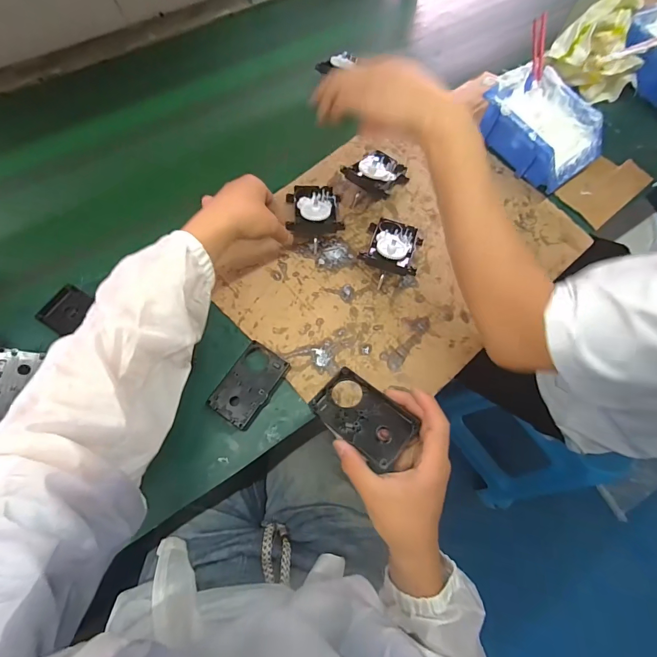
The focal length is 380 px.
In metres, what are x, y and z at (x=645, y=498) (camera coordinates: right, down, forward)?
(1.007, 0.541, 1.210)

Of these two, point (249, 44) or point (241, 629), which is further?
point (249, 44)

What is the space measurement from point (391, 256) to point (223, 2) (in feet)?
2.337

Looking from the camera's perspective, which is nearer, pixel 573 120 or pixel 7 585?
pixel 7 585

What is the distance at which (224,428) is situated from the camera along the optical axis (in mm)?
475

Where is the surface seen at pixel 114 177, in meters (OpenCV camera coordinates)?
(-0.329, -0.231, 0.583)

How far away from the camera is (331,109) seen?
1.460 feet

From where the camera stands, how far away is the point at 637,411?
539 millimetres

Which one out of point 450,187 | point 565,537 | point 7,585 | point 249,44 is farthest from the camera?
point 565,537

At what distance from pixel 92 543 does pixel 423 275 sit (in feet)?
1.587

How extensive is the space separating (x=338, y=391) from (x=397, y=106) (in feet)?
1.108

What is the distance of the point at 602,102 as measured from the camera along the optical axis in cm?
74.0

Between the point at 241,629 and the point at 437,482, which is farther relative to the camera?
the point at 241,629

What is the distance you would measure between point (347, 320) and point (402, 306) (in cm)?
8.3

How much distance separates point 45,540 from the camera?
0.770 feet

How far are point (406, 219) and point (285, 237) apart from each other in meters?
0.208

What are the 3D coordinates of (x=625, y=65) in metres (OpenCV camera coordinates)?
(0.554, -0.489, 0.708)

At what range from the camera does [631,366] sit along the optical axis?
0.338m

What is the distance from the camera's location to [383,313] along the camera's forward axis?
0.538 m

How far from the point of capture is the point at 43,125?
687 mm

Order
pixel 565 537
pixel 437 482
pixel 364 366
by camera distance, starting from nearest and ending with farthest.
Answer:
pixel 437 482, pixel 364 366, pixel 565 537

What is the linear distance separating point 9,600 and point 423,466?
0.965 feet

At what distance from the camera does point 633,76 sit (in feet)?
2.413
